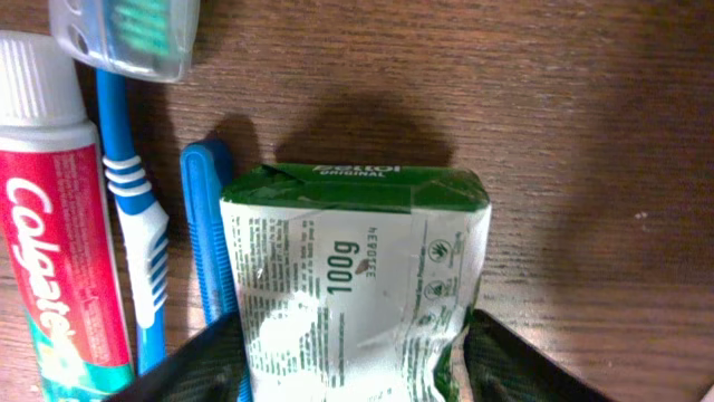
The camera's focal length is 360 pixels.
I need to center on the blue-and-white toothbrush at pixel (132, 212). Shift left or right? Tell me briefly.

The answer is left.

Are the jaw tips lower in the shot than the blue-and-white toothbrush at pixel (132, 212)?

Yes.

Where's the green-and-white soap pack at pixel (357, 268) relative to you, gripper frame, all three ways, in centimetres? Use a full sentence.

It's 0.1 centimetres to the right, 2.8 centimetres up and 1.1 centimetres back.

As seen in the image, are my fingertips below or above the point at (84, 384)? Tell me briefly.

In the image, the fingertips are above the point at (84, 384).

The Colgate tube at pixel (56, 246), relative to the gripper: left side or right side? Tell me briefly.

Left!

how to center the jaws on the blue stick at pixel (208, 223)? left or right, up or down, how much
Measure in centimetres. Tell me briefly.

It needs 3.8 centimetres to the left and 2.6 centimetres up.

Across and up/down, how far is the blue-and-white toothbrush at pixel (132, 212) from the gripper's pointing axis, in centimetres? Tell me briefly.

You'd move 5.8 centimetres to the left and 2.8 centimetres up.

